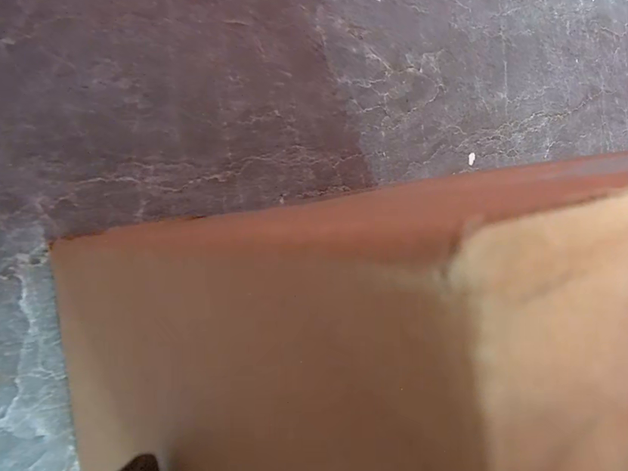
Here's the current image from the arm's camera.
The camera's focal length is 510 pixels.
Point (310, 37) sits 22 centimeters from the camera.
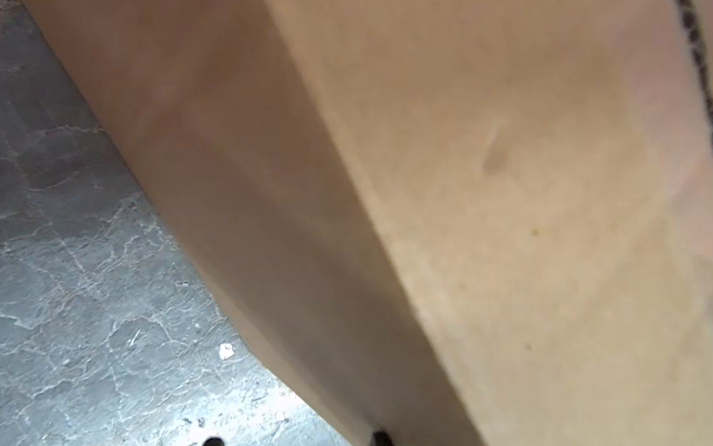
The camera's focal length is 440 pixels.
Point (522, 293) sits 7 centimeters from the camera.
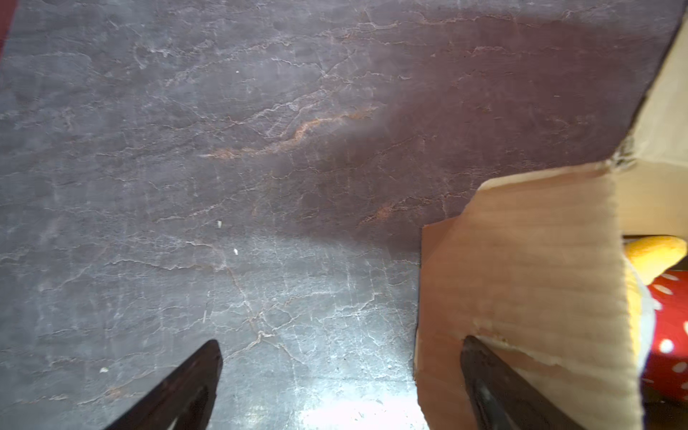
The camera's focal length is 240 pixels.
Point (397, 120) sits 25 centimeters from the camera.
